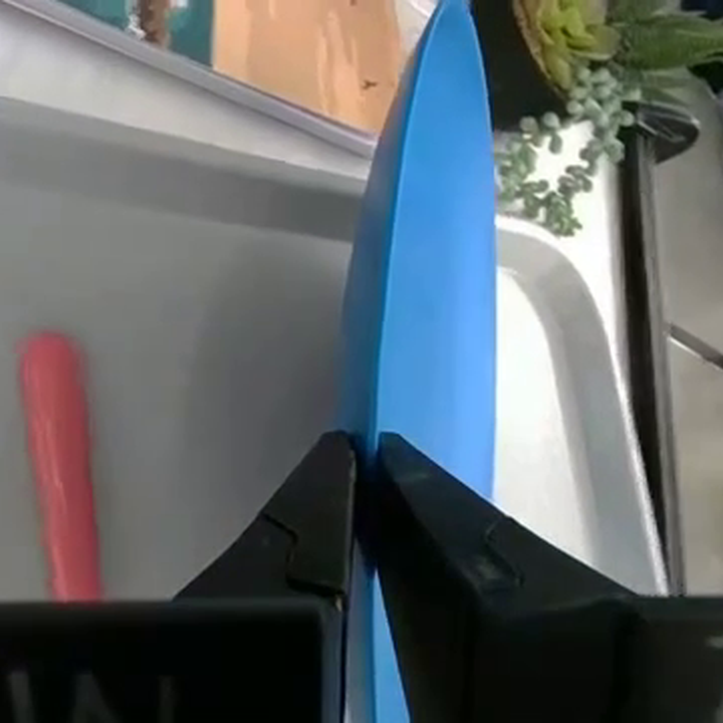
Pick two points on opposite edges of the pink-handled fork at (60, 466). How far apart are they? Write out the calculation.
Actual size ≈ 1.7 cm
Endpoints: (32, 469), (88, 464)
Apparent size = √((88 - 32)² + (469 - 464)²) = 56 px
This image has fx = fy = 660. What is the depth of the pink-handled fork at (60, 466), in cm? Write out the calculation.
Depth = focal length × actual size / apparent size = 660 × 1.7 / 56 = 20.0 cm
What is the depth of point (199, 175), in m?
0.26
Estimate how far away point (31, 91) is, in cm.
23.5
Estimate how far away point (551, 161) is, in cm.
38.5
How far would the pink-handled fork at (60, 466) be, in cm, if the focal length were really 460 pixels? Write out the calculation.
Depth = focal length × actual size / apparent size = 460 × 1.7 / 56 = 14.0 cm
